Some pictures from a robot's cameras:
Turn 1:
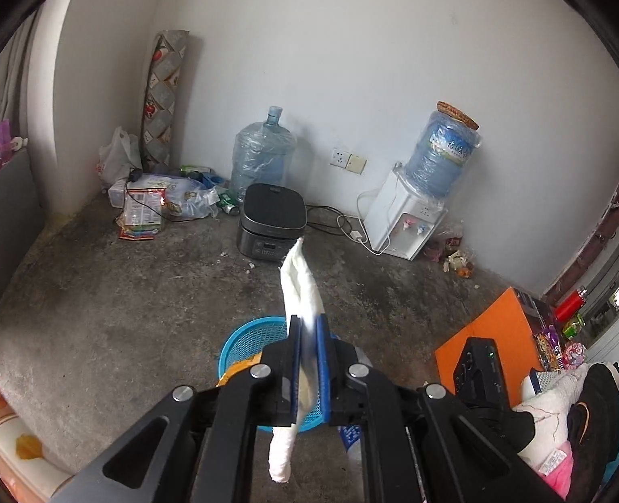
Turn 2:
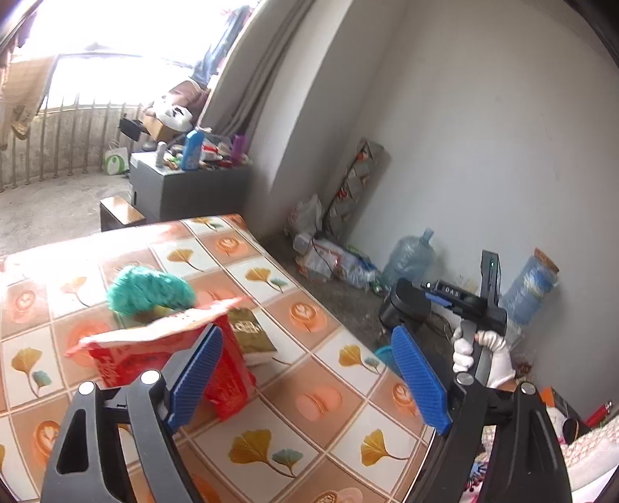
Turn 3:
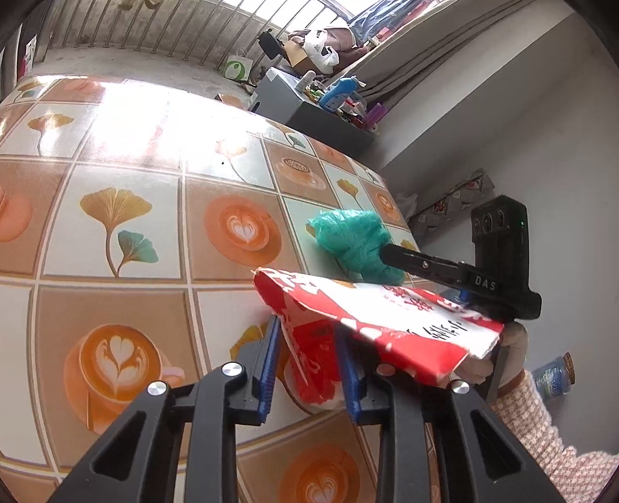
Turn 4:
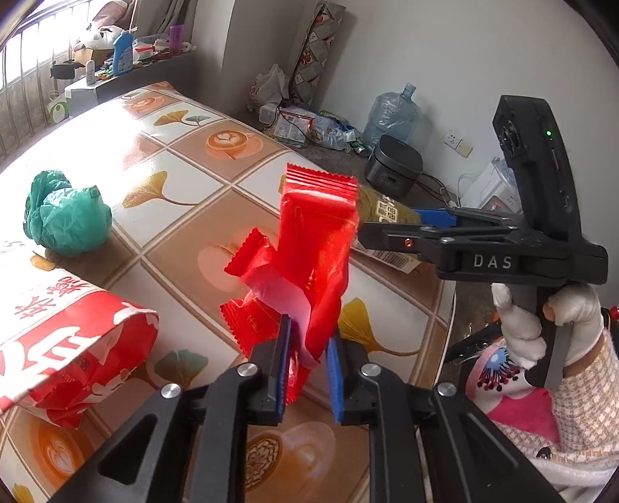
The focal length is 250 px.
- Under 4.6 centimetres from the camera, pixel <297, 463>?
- No
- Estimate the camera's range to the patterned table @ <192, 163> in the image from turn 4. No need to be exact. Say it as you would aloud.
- Twenty centimetres
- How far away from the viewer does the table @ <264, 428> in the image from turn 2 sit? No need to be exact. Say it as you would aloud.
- Twenty centimetres
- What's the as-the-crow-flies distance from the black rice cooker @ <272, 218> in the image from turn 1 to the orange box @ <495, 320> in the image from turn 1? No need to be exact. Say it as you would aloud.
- Eighty-one centimetres
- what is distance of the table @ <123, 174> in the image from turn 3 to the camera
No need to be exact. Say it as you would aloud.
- Fourteen centimetres
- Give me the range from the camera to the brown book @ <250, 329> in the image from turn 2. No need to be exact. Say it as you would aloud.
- Twenty-six centimetres
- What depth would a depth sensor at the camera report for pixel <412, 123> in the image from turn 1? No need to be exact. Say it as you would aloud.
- One hundred one centimetres
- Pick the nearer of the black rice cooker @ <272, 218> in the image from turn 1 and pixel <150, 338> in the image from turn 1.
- Pixel <150, 338> in the image from turn 1
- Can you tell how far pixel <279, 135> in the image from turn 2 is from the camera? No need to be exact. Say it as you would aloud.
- One hundred twenty-four centimetres
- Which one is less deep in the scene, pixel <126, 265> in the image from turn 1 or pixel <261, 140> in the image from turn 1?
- Pixel <126, 265> in the image from turn 1
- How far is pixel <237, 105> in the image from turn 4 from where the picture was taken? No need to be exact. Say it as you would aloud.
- One hundred eighteen centimetres
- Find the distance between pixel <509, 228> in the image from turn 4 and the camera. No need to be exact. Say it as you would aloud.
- Nine centimetres
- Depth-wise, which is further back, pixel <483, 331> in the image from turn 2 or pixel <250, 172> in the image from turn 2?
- Pixel <250, 172> in the image from turn 2
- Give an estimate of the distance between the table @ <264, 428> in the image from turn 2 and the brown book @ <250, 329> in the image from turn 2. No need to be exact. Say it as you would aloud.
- Eleven centimetres
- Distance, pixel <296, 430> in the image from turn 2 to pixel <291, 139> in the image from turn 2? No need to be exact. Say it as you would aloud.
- One hundred twenty-eight centimetres
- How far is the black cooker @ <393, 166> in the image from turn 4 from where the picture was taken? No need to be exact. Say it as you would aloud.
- Ninety-five centimetres
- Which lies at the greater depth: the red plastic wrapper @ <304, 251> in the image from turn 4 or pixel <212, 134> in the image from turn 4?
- Pixel <212, 134> in the image from turn 4
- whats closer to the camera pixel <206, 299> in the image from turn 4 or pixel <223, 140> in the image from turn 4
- Pixel <206, 299> in the image from turn 4
